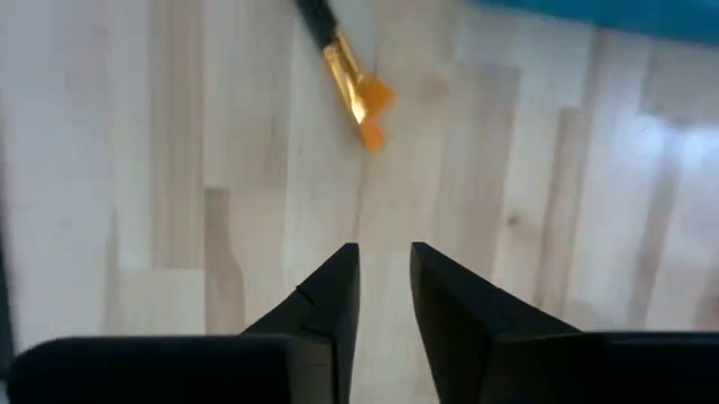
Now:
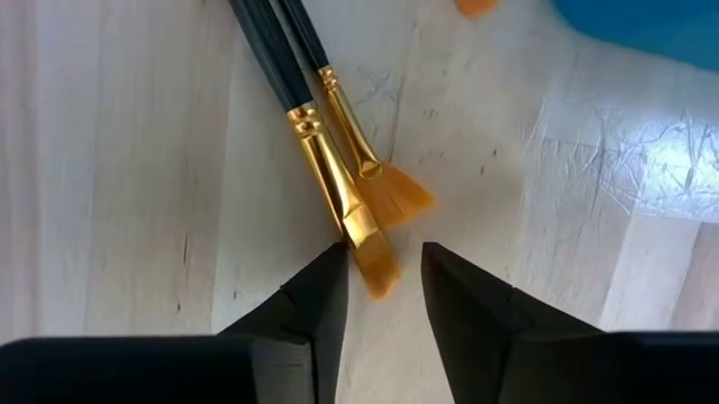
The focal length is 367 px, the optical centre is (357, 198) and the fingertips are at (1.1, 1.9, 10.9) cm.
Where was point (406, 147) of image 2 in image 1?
[383, 68]
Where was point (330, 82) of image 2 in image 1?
[340, 35]
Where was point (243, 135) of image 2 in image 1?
[299, 64]
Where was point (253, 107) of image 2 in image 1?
[304, 49]
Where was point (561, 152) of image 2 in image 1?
[468, 68]
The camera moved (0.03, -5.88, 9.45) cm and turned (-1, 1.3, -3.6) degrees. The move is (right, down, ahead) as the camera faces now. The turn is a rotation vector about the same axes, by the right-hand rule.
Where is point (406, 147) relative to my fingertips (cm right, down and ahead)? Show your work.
Same point in image 1: (383, 68)
Lens distortion: small
With the camera's turn undone = (383, 68) rotated by (1, -1.3, 3.6) degrees = (383, 63)
Shift in y = 63 - 147 = -84 px
Pixels from centre = 63 - 198 = -135 px
Depth = (focal length * move down - pixels from centre * move ahead) / shift = (367 * (-5.88) - (-135) * 9.45) / (-84) = (-2157.96 - (-1275.75)) / (-84) = -882.21 / (-84) = 10.5 cm
Right of the camera = (x - centre x) * depth / focal length = (406 - 357) * 10.5 / 367 = 1.4 cm
Down from the camera = (y - centre y) * depth / focal length = (147 - 198) * 10.5 / 367 = -1.5 cm
From the fingertips = (right, down, depth) - fingertips = (1.4, -1.5, 10.5) - (1.1, 1.9, 10.9) = (0.3, -3.4, -0.4) cm
Between the fingers? no
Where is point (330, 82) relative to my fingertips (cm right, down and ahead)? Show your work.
Same point in image 1: (340, 35)
Lens distortion: small
With the camera's turn undone = (340, 35) rotated by (1, -1.3, 3.6) degrees = (342, 26)
Shift in y = 26 - 82 = -56 px
Pixels from centre = 26 - 198 = -172 px
Depth = (focal length * move down - pixels from centre * move ahead) / shift = (367 * (-5.88) - (-172) * 9.45) / (-56) = (-2157.96 - (-1625.4)) / (-56) = -532.56 / (-56) = 9.5 cm
Right of the camera = (x - centre x) * depth / focal length = (330 - 357) * 9.5 / 367 = -0.7 cm
Down from the camera = (y - centre y) * depth / focal length = (82 - 198) * 9.5 / 367 = -3.0 cm
From the fingertips = (right, down, depth) - fingertips = (-0.7, -3.0, 9.5) - (1.1, 1.9, 10.9) = (-1.8, -4.9, -1.4) cm
Between the fingers? no
